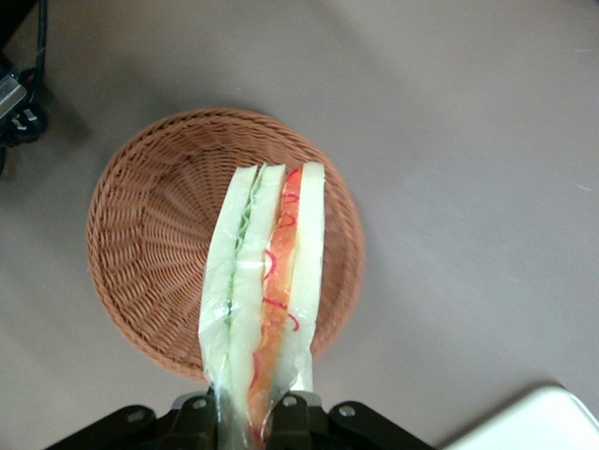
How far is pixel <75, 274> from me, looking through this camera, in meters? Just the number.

0.448

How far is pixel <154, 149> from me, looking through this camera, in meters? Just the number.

0.370

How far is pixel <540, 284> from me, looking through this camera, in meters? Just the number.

0.398

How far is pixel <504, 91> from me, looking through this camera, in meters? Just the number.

0.368

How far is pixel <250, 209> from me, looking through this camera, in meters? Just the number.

0.172

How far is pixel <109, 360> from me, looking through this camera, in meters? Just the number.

0.465

